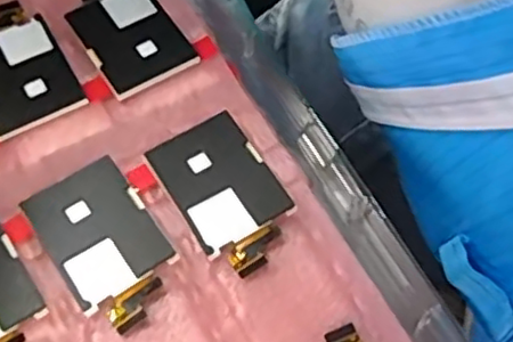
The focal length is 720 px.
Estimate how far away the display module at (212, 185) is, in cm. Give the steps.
Edges: (178, 134), (264, 264)
True span ~ 5.4 cm
Apparent span = sqrt((264 - 178)**2 + (264 - 134)**2) = 156 px
Distance from the camera = focal length * true span / apparent span = 720 * 5.4 / 156 = 24.9 cm
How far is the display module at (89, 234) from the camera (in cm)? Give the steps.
Edges: (59, 181), (145, 316)
True span ~ 5.3 cm
Apparent span = sqrt((145 - 59)**2 + (316 - 181)**2) = 160 px
Distance from the camera = focal length * true span / apparent span = 720 * 5.3 / 160 = 23.9 cm
